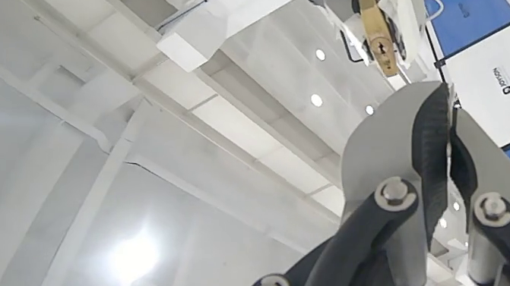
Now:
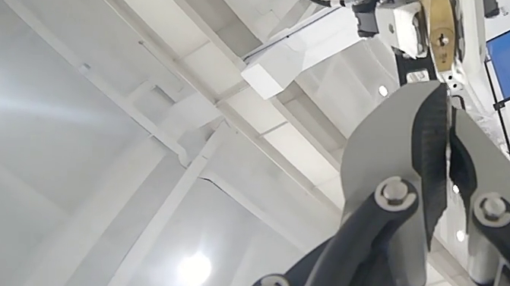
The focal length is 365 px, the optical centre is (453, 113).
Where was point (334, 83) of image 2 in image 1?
[264, 49]
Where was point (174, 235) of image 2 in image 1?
[106, 225]
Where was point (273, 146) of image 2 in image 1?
[204, 122]
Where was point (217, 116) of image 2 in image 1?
[136, 94]
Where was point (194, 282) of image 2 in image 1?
[140, 270]
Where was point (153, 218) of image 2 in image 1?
[79, 210]
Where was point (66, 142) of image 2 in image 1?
out of view
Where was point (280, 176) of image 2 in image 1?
[216, 152]
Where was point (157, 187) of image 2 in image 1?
[79, 177]
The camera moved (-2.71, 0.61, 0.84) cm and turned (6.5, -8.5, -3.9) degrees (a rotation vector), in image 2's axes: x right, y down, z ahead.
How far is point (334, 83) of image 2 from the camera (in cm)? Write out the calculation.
Same point in image 1: (264, 49)
Lens distortion: small
Corrected for the turn = (264, 49) rotated by (-6.5, 8.5, 3.9) degrees = (333, 84)
Parallax in x = 333 - 334 = -1 px, too small to triangulate
Depth by eye ≈ 501.5 cm
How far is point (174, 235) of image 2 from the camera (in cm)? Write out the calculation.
Same point in image 1: (106, 225)
Lens distortion: too large to triangulate
Depth by eye ≈ 290.1 cm
